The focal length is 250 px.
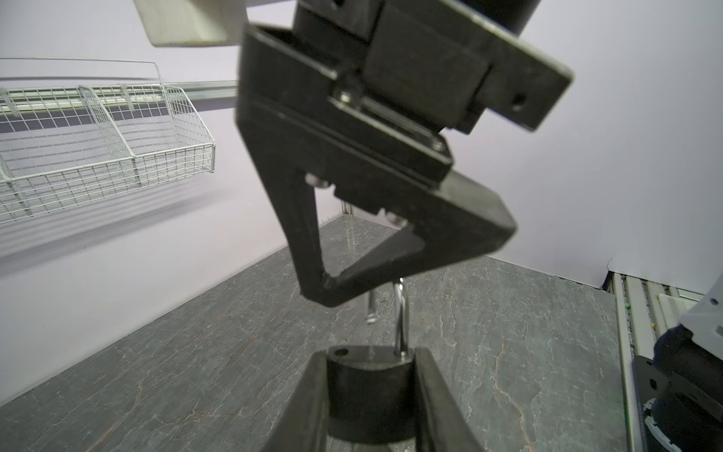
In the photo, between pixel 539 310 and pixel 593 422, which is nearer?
pixel 593 422

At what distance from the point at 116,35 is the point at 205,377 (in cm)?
52.6

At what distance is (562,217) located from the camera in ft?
1.802

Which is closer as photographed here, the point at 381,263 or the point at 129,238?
the point at 381,263

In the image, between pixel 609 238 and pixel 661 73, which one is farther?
pixel 609 238

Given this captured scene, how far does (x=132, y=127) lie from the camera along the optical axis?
445 millimetres

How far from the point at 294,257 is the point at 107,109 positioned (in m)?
0.551

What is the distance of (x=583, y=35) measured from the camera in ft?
1.462

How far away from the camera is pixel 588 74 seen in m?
0.458

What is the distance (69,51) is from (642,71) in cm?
89.6

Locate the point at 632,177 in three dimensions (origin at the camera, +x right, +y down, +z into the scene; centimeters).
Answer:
(49.2, -7.8, 46.8)

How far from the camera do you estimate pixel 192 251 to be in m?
0.573

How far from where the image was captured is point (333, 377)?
3.29 inches

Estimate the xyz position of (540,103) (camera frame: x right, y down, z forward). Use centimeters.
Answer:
(4.0, -2.5, 5.8)

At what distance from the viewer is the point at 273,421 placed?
1.090 ft

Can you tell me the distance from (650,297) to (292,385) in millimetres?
646

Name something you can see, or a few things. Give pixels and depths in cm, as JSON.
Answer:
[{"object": "black padlock", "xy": [369, 391], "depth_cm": 8.0}]

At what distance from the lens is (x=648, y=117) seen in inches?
17.04
